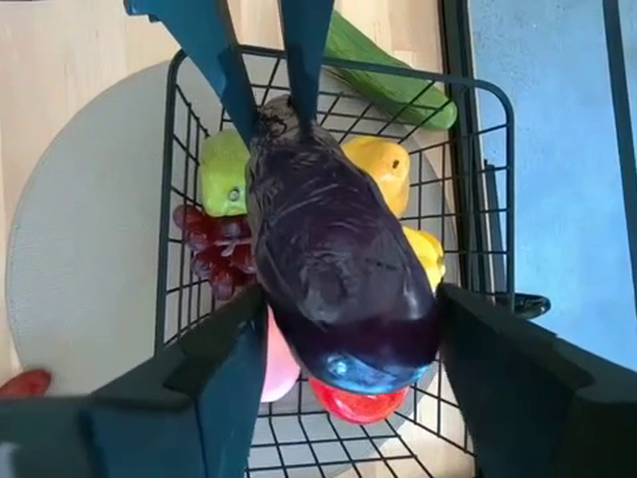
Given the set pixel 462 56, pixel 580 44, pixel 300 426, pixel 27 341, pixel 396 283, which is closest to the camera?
pixel 396 283

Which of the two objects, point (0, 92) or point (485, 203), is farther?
point (485, 203)

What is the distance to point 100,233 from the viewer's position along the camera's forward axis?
332 millimetres

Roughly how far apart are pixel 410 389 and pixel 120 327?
259 mm

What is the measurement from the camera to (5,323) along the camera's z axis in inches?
12.20

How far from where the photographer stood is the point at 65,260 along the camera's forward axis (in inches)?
12.73

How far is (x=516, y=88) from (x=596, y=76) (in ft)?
1.10

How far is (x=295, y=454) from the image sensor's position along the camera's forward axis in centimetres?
36.8

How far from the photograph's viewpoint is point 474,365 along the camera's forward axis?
85 mm

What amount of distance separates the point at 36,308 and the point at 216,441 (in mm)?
316

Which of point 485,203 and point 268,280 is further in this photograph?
point 485,203

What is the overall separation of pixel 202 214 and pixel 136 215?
0.09 meters

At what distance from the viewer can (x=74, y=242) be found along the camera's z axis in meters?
0.33

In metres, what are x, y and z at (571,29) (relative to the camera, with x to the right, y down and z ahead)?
(0.850, -0.703, 1.461)

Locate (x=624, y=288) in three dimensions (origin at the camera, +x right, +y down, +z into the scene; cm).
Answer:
(104.4, 17.0, 148.9)

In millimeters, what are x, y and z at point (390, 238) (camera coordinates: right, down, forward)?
(17, 0, 100)

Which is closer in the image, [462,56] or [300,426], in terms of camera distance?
[300,426]

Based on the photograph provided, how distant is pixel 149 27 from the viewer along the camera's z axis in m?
0.35

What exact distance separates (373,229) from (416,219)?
0.32 m

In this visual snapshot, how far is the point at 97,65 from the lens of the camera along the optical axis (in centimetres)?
33.7

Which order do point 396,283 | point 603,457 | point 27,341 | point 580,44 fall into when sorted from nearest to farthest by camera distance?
point 603,457 → point 396,283 → point 27,341 → point 580,44

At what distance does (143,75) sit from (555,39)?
1528mm

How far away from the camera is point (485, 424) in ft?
0.27
